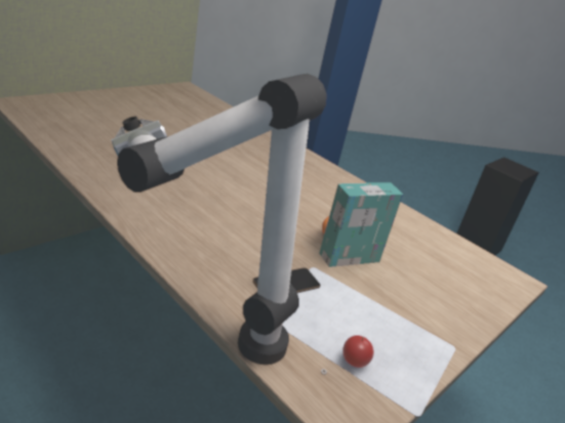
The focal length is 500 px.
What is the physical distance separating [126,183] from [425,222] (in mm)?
1022

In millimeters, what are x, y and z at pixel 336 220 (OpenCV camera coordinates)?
(131, 22, 1203)

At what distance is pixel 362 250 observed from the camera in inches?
49.72

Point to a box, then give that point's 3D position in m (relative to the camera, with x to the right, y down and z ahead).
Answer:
(359,223), at (0.186, 0.029, 1.207)

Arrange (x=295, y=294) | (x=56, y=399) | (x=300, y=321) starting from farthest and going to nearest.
(x=56, y=399) → (x=300, y=321) → (x=295, y=294)

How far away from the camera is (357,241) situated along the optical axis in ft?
4.061

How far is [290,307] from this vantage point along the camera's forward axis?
0.923 m

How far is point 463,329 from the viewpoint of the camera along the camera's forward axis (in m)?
1.150

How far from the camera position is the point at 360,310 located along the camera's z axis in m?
1.133

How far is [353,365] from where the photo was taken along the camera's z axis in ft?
3.181

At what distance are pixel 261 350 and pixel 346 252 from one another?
1.311 feet

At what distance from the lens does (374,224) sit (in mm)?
1229

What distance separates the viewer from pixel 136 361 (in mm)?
1752

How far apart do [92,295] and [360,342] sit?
4.428 ft

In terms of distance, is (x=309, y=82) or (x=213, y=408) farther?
(x=213, y=408)

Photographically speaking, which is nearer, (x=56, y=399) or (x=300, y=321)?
(x=300, y=321)

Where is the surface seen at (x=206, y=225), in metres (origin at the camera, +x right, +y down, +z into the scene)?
(-0.198, 0.037, 1.306)

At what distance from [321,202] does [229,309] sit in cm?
57.8
